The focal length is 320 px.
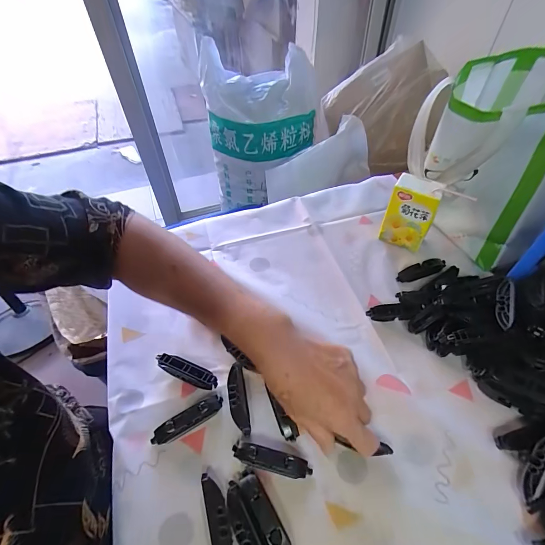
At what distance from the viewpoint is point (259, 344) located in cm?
28.4

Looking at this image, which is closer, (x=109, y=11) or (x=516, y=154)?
(x=516, y=154)

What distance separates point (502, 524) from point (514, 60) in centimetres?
52.9

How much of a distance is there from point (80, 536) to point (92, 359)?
400mm

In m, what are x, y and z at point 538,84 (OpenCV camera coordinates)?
(0.345, -0.244, 0.415)

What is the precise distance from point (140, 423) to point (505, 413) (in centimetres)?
40.9

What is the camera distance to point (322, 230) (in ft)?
1.79

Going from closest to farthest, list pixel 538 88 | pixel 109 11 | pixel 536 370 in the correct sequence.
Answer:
pixel 536 370 < pixel 538 88 < pixel 109 11

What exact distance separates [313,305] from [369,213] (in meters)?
0.23

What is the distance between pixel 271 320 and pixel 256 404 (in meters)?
0.14

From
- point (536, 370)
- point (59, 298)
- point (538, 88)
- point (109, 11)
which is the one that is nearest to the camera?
point (536, 370)

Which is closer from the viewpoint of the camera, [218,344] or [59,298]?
[218,344]

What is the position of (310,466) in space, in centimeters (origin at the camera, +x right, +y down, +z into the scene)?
(3.9, 20.0, 32.8)

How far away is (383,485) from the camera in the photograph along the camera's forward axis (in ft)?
1.03

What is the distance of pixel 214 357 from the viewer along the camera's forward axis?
41.0 cm

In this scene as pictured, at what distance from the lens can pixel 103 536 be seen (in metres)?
0.36

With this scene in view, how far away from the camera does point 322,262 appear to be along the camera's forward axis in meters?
0.50

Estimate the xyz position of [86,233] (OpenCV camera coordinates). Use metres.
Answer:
(-0.167, -0.035, 0.287)

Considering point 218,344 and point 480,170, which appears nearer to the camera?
point 218,344

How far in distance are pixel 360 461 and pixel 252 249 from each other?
1.080 feet

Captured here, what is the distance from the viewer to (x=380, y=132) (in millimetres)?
949

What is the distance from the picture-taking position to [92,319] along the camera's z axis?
0.78 m

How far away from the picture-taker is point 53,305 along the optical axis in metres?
0.71
